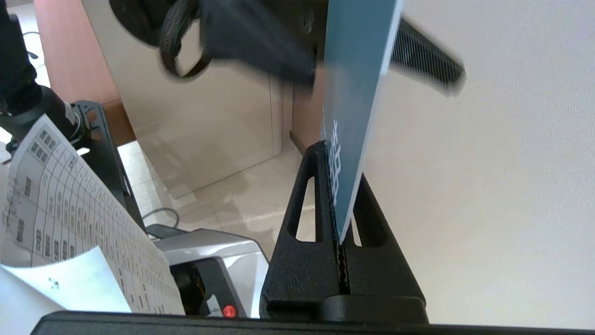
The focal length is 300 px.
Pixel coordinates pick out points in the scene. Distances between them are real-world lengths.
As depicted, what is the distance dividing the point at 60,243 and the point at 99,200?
3.41 inches

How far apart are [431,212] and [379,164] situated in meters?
0.135

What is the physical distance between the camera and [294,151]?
3.752ft

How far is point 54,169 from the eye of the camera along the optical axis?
245 mm

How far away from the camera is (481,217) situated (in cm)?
42.4

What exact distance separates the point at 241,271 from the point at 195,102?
446mm

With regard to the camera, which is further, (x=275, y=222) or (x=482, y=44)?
(x=275, y=222)

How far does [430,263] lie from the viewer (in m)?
0.591

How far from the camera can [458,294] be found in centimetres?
55.9

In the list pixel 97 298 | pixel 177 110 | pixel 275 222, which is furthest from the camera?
pixel 275 222

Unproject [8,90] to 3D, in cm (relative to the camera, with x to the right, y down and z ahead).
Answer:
(-35.4, -9.4, 35.7)

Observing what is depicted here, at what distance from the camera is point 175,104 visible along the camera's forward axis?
0.760m

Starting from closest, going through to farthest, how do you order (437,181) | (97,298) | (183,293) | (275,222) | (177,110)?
(97,298) → (437,181) → (183,293) → (177,110) → (275,222)

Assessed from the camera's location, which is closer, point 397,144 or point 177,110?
point 397,144

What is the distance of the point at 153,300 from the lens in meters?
0.322

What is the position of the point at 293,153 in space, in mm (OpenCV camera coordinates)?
(-26, -59, 1142)

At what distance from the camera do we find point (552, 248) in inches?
13.73

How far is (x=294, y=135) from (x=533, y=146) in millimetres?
896

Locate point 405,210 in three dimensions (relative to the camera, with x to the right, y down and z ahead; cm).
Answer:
(20.7, 8.0, 58.4)

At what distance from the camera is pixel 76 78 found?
2.278 feet

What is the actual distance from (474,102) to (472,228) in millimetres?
201

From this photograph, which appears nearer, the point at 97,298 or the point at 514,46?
the point at 97,298

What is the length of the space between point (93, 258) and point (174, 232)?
60.7cm
